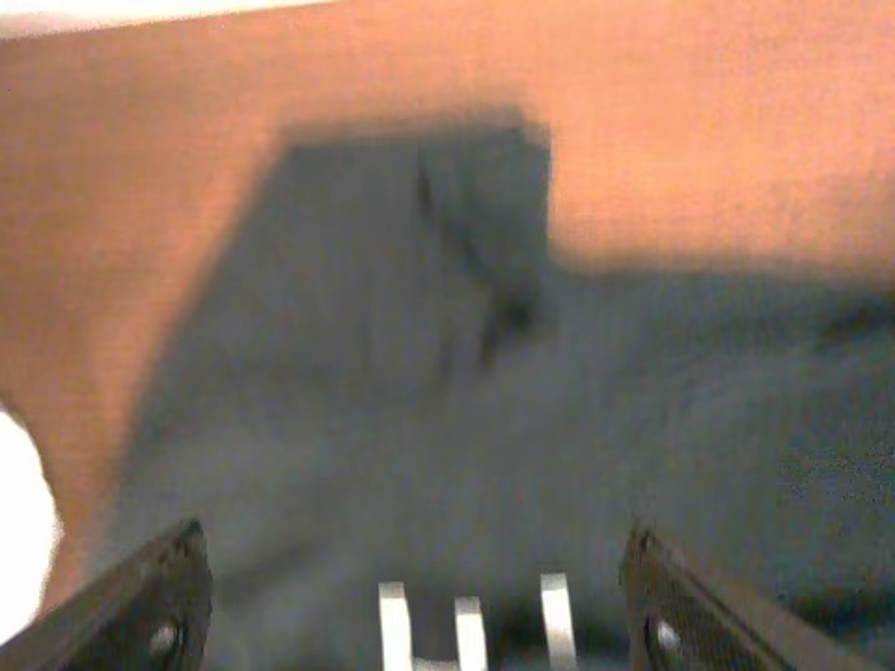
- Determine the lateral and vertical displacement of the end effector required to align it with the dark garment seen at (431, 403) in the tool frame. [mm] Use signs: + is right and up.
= 5, -84
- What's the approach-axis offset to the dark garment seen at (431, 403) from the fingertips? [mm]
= 176
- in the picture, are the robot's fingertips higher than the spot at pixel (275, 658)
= yes
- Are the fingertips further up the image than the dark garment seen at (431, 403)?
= no
